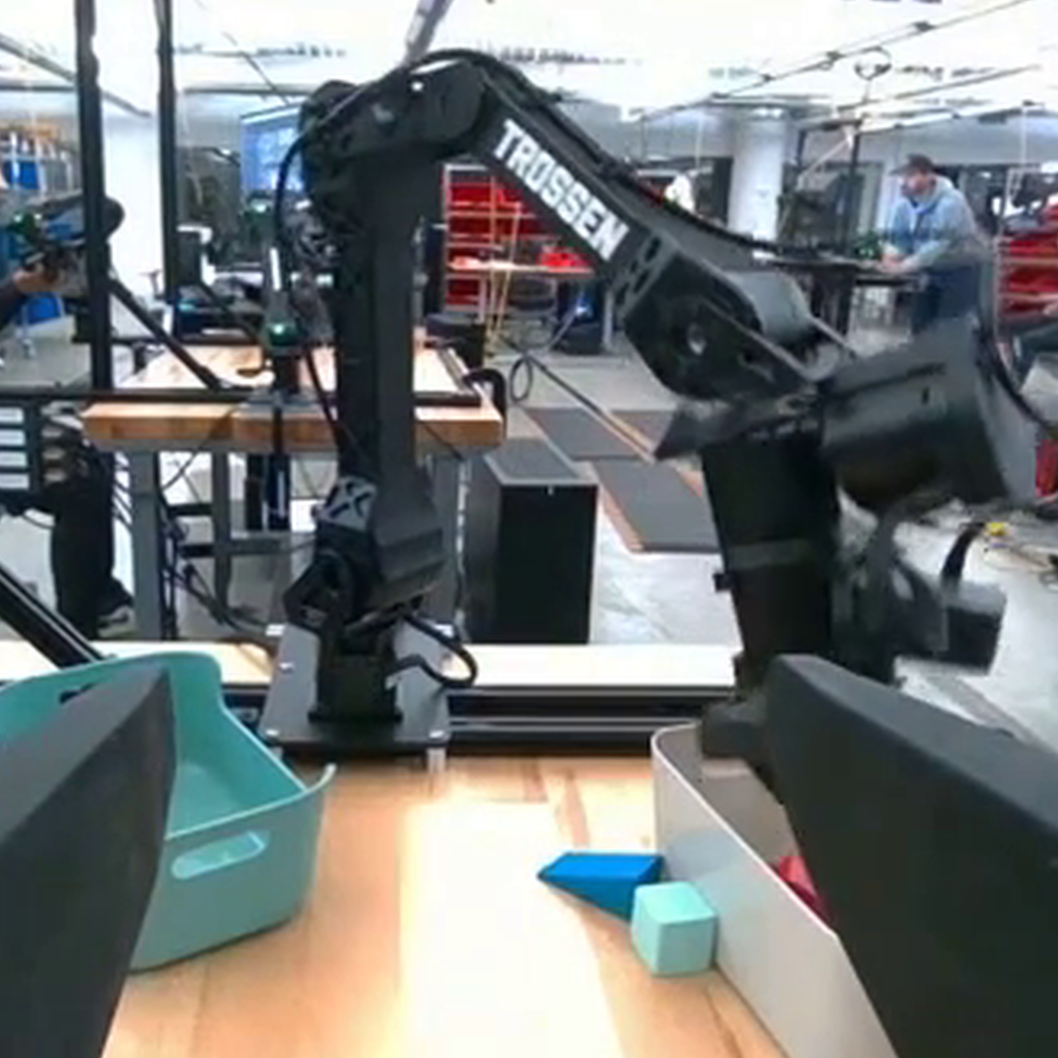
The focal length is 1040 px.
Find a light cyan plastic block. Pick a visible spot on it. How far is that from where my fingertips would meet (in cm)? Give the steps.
Where the fingertips would meet: at (490, 704), depth ≈ 10.9 cm
Light cyan plastic block: at (668, 918), depth ≈ 49.0 cm
Ahead = object depth - fingertip depth = 49.0 - 10.9 = 38.1 cm
Right of the fingertips ≈ 12.2 cm
Down from the fingertips ≈ 16.7 cm
Distance = √(ahead² + right² + down²) = √(38.1² + 12.2² + 16.7²) = 43.4 cm
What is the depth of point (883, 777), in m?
0.086
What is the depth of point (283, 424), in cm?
187.2
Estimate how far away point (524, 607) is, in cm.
251.5
